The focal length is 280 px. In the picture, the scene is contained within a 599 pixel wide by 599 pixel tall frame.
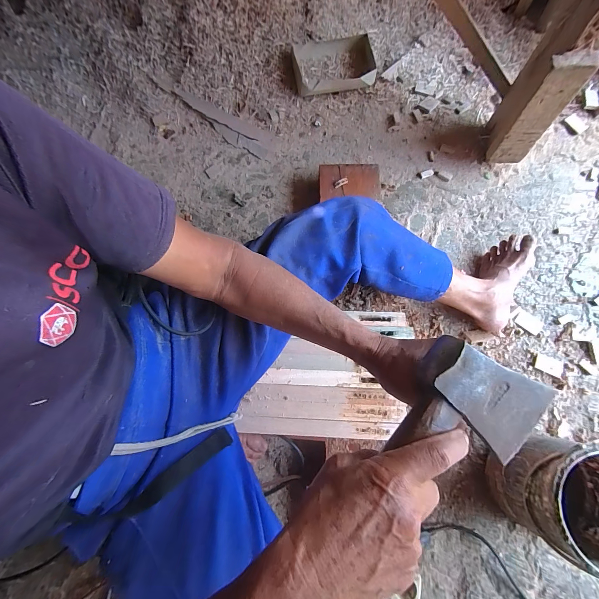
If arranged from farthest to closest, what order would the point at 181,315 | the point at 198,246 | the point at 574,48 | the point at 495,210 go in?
the point at 495,210 → the point at 574,48 → the point at 181,315 → the point at 198,246

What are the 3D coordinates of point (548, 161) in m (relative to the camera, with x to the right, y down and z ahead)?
(0.667, -0.369, 0.762)

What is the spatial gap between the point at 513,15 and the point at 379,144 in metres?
0.630

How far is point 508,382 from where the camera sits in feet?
0.779

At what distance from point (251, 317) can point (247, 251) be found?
0.272 ft

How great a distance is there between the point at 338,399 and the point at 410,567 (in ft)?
1.052

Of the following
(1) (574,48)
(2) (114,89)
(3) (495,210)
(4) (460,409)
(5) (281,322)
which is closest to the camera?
(4) (460,409)

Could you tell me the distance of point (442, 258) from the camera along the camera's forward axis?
56.8cm

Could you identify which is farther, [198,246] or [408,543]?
[198,246]

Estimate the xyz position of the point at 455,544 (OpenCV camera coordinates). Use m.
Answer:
(0.310, 0.486, 0.565)

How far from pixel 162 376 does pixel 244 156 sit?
68.2cm

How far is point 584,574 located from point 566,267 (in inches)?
25.01

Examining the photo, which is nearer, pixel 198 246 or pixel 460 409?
pixel 460 409

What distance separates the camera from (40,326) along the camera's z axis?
18.9 centimetres

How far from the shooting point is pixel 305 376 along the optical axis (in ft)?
1.740

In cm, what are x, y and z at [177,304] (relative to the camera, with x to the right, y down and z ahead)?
(-17.6, 0.7, 40.9)

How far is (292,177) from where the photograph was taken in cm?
79.2

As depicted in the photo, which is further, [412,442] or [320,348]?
[320,348]

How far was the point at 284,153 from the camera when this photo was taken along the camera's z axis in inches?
31.73

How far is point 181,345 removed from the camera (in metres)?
0.387

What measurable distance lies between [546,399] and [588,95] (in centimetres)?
102.0

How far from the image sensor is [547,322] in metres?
0.668

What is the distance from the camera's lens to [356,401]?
1.691 feet
